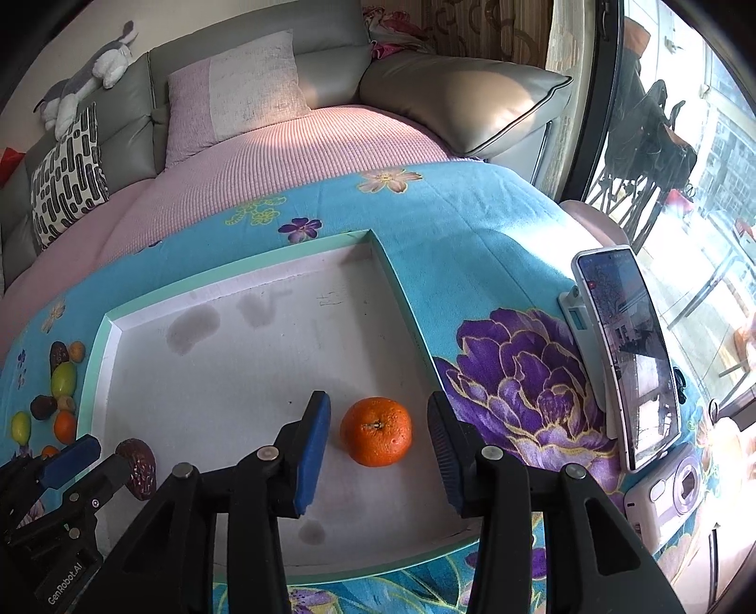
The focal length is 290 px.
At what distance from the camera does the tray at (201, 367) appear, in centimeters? ~19.9cm
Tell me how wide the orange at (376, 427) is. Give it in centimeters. ~3.8cm
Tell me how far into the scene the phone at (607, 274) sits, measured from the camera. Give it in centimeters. ~15.8cm
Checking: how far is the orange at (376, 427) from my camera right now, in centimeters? ~13.9cm
